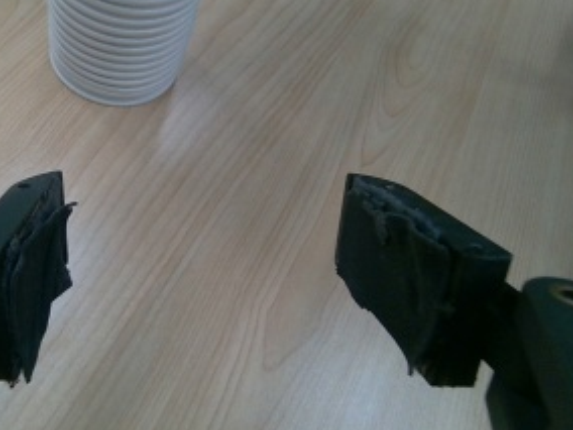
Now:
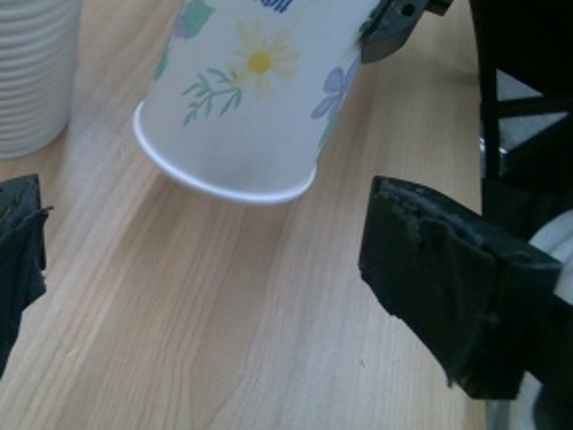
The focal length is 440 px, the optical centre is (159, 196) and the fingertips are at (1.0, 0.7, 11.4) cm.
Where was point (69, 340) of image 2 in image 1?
[160, 268]
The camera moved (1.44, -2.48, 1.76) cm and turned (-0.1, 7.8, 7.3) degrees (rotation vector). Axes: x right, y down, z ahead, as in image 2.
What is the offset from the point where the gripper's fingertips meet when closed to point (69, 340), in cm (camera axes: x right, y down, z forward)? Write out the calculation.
Same point in image 1: (160, 268)
Lens distortion: small
With the camera's turn undone = (160, 268) rotated by (0.1, -7.8, -7.3) degrees = (109, 271)
Parallax in y = 271 - 340 = -69 px
Pixels from centre = 271 - 196 = 75 px
Depth = (focal length * move down - pixels from centre * move ahead) / parallax = (440 * (-2.48) - 75 * 1.76) / (-69) = (-1091.2 - 132) / (-69) = -1223.2 / (-69) = 17.7 cm
Right of the camera = (x - centre x) * depth / focal length = (69 - 159) * 17.7 / 440 = -3.6 cm
Down from the camera = (y - centre y) * depth / focal length = (340 - 196) * 17.7 / 440 = 5.8 cm
Offset = (right, down, depth) - fingertips = (-3.6, 5.8, 17.7) - (1.0, 0.7, 11.4) = (-4.6, 5.1, 6.3) cm
Between the fingers? no
